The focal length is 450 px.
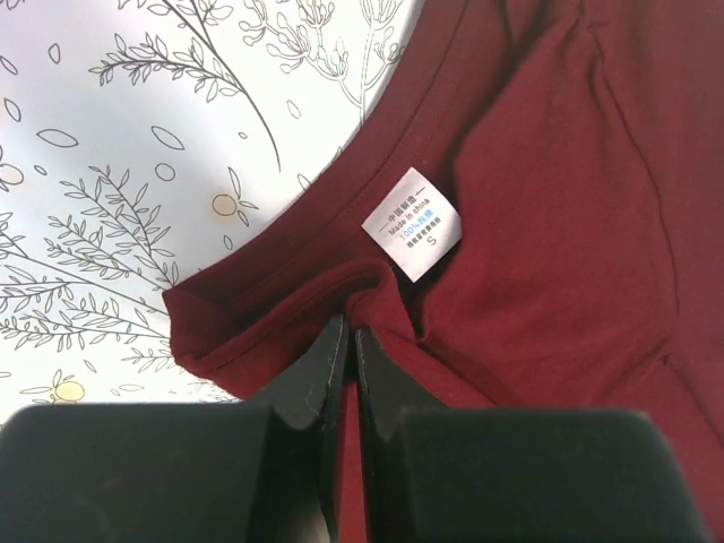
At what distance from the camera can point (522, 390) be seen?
253 mm

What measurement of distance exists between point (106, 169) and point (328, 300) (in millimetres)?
86

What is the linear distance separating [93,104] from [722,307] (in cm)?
34.3

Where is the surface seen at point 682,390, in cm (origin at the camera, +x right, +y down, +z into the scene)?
(22.7, 7.9, 30.2)

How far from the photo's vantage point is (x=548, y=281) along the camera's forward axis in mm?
225

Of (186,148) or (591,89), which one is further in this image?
(591,89)

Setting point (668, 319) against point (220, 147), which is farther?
point (668, 319)

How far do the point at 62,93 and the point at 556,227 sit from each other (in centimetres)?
20.6

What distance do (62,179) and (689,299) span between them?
32.2 cm

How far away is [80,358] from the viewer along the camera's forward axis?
16.9cm

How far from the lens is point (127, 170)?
0.478ft

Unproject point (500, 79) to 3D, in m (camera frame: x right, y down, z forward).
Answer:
(0.058, -0.077, 0.174)

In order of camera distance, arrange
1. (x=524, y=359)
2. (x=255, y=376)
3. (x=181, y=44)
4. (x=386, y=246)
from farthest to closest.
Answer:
(x=524, y=359), (x=386, y=246), (x=255, y=376), (x=181, y=44)

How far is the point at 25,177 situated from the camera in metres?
0.138

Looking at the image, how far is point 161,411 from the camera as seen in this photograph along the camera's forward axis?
0.034 m

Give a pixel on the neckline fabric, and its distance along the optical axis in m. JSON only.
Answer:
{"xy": [532, 226], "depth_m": 0.209}

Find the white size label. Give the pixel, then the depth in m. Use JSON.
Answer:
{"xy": [412, 223], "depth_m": 0.181}

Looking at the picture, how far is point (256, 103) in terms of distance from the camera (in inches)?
5.85

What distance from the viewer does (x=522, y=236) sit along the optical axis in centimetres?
21.0
